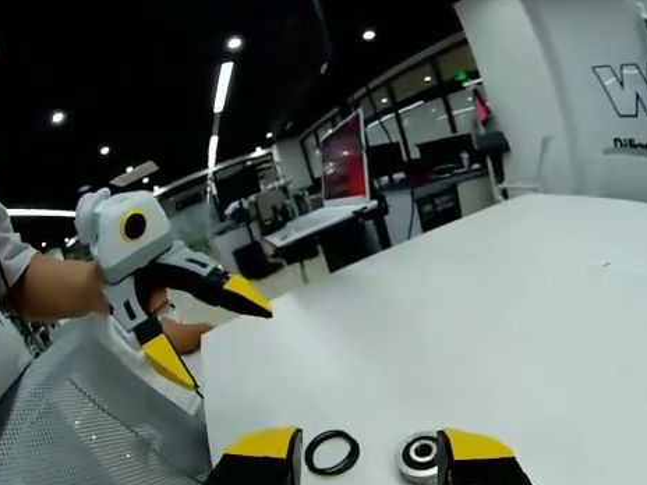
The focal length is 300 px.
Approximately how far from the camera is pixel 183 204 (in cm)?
483.4

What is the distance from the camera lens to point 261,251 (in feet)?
12.085

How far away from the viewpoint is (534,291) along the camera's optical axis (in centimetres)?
31.6

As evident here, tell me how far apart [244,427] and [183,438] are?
0.081 meters

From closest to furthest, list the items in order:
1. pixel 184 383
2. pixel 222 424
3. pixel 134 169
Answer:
pixel 184 383
pixel 222 424
pixel 134 169

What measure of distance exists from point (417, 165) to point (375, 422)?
253.8cm

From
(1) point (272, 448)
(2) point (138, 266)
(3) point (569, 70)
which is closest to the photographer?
(1) point (272, 448)

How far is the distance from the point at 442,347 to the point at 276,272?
3.443 meters

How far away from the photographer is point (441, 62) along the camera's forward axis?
2.858m

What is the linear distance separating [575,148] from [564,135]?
0.141 m

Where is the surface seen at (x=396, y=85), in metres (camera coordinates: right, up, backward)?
(0.932, 2.258, -3.656)

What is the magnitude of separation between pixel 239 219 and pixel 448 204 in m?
2.637

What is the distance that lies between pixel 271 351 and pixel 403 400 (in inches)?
8.81

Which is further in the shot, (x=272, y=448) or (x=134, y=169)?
(x=134, y=169)

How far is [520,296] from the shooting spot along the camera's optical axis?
1.055 ft

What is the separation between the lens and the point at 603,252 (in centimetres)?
33.5

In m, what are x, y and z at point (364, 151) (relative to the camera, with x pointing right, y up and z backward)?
(0.090, 0.216, -0.664)

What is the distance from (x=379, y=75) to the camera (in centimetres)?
361.2

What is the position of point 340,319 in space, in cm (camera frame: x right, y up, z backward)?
(2.5, -11.4, -42.3)

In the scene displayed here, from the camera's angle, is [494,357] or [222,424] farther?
[222,424]

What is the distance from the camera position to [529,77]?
152.8 cm

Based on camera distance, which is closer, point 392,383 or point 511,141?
point 392,383

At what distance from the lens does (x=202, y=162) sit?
15.890 feet
